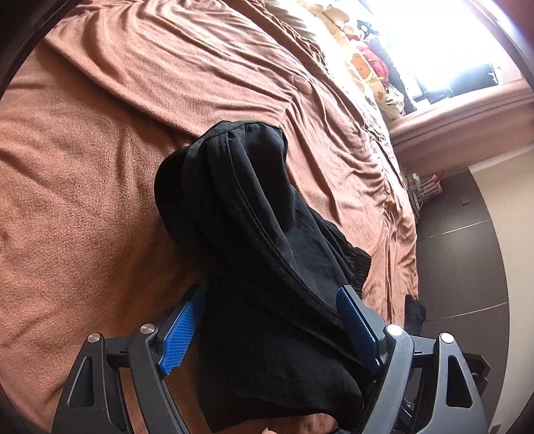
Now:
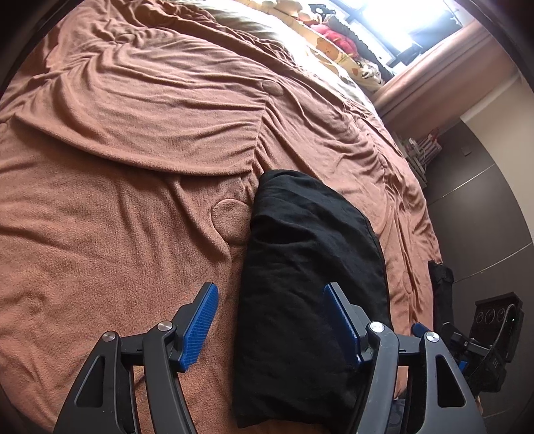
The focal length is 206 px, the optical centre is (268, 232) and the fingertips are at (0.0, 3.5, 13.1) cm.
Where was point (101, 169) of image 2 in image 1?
[109, 108]
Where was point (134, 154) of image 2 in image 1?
[150, 103]
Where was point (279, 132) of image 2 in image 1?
[299, 129]
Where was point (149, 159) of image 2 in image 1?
[164, 112]
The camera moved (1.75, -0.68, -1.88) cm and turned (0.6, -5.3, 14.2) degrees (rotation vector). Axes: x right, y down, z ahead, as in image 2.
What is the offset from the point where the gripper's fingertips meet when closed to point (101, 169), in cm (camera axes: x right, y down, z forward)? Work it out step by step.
In image 1: (109, 108)
Lens distortion: too large to triangulate
Depth ~ 13.6 cm
Right of the camera ~ -15.4 cm
Down from the camera ~ -5.8 cm
Offset = (right, down, depth) - fingertips = (-15.4, -5.8, 13.6) - (0.0, 3.5, 13.1) = (-15.4, -9.3, 0.5) cm
Is that point where the fingertips would close? no
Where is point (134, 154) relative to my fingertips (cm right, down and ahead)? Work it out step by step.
In image 1: (150, 103)
Lens distortion: too large to triangulate
Depth ~ 15.8 cm
Right of the camera ~ -12.9 cm
Down from the camera ~ -7.5 cm
Offset = (right, down, depth) - fingertips = (-12.9, -7.5, 15.8) - (0.0, 3.5, 13.1) = (-12.9, -11.0, 2.7) cm
Is that point where the fingertips would close? no
